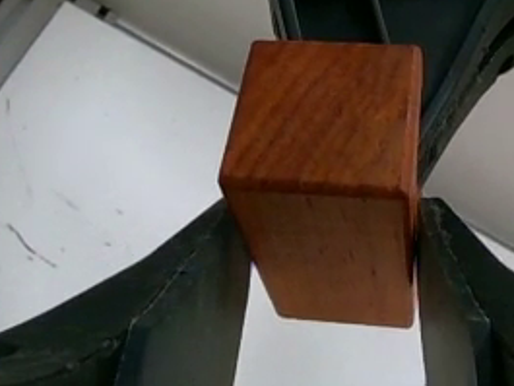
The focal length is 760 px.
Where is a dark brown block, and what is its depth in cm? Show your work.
Pixel: (319, 161)
Edges: (220, 177), (417, 187)
Apparent size = sqrt((417 - 220)^2 + (187 - 177)^2) = 197 px
Actual size ≈ 3.1 cm
Distance = focal length * actual size / apparent size = 760 * 3.1 / 197 = 12.0 cm
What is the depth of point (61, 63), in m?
0.617
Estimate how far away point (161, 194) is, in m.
0.583
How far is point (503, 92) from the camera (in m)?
0.812
